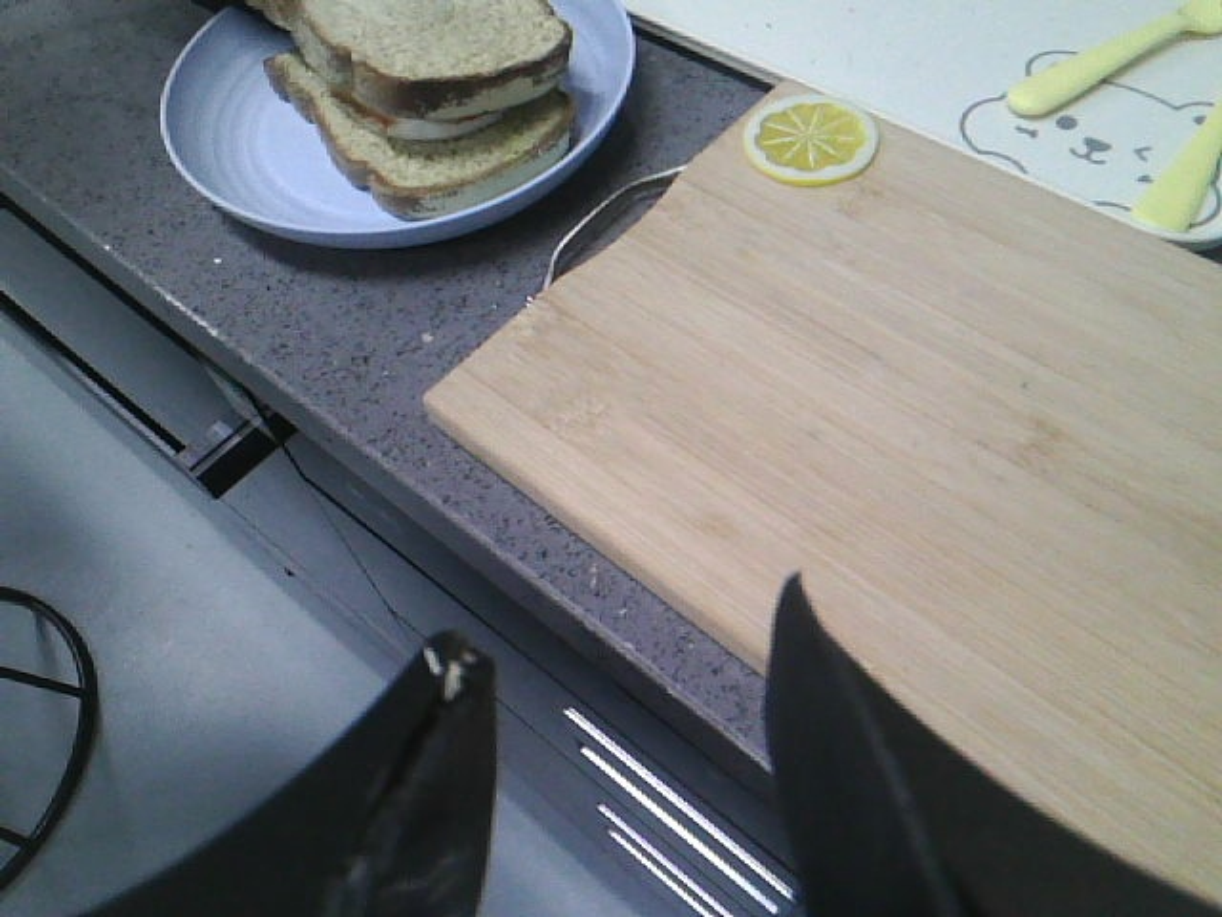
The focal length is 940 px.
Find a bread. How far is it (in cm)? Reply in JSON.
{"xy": [405, 58], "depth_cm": 39.3}
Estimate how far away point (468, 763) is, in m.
0.093
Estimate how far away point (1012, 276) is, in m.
0.366
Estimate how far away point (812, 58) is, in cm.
47.5
